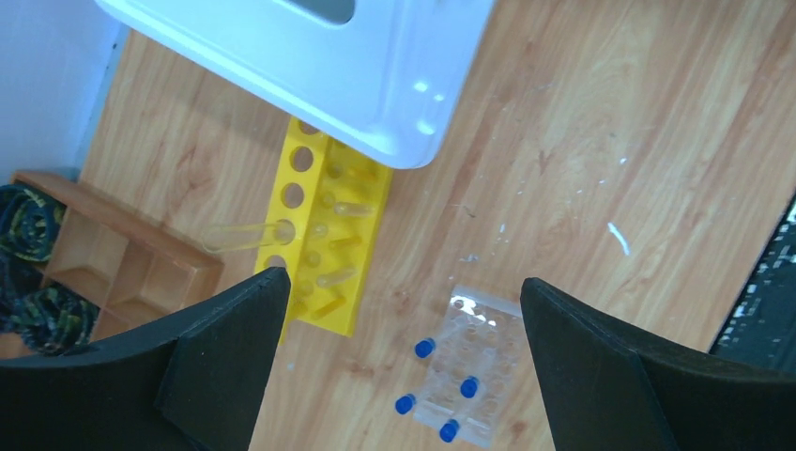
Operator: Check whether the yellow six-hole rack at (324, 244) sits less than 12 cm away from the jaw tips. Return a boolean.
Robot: False
